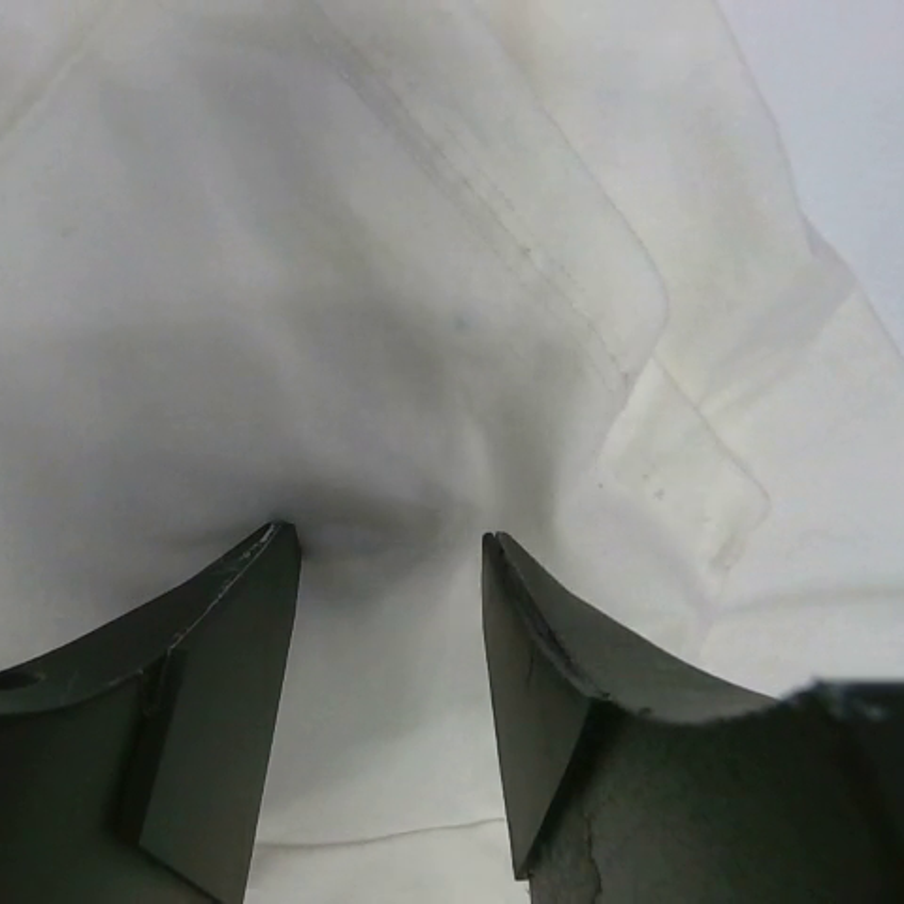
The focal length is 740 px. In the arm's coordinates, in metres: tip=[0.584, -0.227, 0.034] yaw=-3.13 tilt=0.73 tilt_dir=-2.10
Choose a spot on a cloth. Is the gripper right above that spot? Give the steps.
Cloth: pixel (400, 277)
Where the gripper would land: (370, 531)
Offset right in the image ≈ 0.005 m
Offset up in the image ≈ 0.052 m
Image right, in the arm's axes = (cos(yaw), sin(yaw)) = (cos(-3.13), sin(-3.13)) = (-1.000, -0.012)
Image up, in the arm's axes = (-sin(yaw), cos(yaw)) = (0.012, -1.000)
Move = offset right · image right + offset up · image up = 0.005 · (-1.000, -0.012) + 0.052 · (0.012, -1.000) = (-0.004, -0.052) m
Target = tip + move = (0.584, -0.227) + (-0.004, -0.052) = (0.580, -0.279) m
Distance to move = √((-0.004)² + (-0.052)²) = 0.052 m
Lined up (within 0.02 m)? 0.052 ≥ 0.02, so no
